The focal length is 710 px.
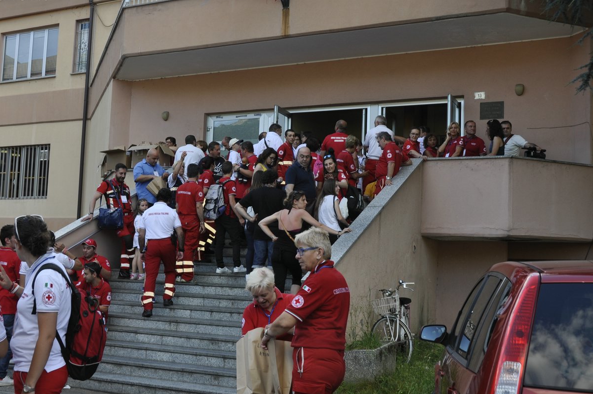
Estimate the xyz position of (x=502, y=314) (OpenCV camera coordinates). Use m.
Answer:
(1.04, 0.60, 3.59)

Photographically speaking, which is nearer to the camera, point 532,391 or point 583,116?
point 532,391

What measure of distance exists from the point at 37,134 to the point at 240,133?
6565mm

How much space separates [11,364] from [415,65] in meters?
9.95

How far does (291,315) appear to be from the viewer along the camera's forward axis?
490cm

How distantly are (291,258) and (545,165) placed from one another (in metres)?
5.55

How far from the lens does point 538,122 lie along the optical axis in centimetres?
1394

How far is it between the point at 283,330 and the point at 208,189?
721cm

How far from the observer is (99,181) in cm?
1766

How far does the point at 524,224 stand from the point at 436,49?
4584mm

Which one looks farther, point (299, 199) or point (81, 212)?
point (81, 212)

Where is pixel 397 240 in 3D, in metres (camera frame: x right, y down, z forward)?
(1.61, 0.69, 11.34)

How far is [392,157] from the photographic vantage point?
11.6m

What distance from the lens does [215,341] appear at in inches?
373

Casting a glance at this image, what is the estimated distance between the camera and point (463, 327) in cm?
505

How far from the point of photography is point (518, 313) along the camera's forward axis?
3401 millimetres

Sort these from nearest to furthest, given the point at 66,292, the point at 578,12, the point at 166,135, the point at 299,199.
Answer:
the point at 66,292, the point at 299,199, the point at 578,12, the point at 166,135

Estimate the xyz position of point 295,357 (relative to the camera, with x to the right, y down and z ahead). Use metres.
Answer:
(-0.01, 1.13, 4.96)

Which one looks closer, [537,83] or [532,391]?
[532,391]

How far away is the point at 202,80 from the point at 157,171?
4.35 meters

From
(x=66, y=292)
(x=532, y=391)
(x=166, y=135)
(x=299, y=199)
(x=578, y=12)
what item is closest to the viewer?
(x=532, y=391)

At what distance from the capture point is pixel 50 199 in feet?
63.5

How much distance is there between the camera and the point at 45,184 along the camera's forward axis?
64.0 feet
